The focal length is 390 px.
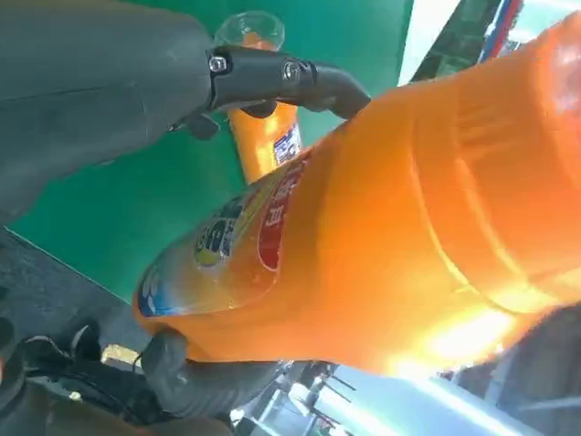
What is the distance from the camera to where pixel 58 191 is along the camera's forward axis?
0.261m

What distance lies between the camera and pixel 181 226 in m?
0.407

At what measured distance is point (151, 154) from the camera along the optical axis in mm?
326

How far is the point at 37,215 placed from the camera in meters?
0.254

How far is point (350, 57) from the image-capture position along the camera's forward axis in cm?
66.0

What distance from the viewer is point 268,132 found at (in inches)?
15.35

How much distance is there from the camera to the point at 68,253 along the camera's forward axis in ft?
0.955
